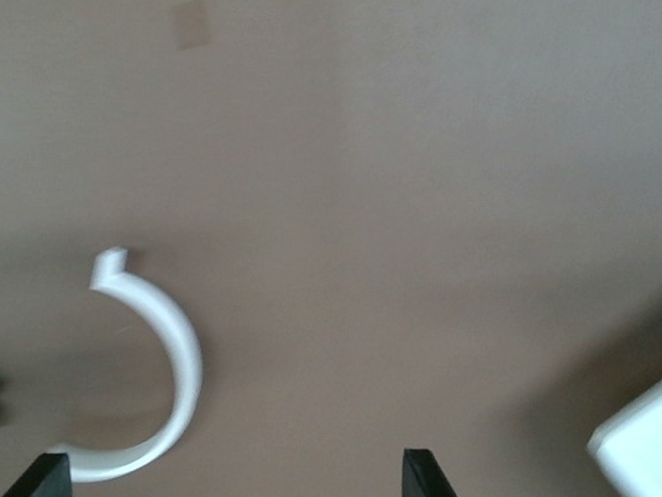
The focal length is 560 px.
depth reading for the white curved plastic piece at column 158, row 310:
41.3 cm.
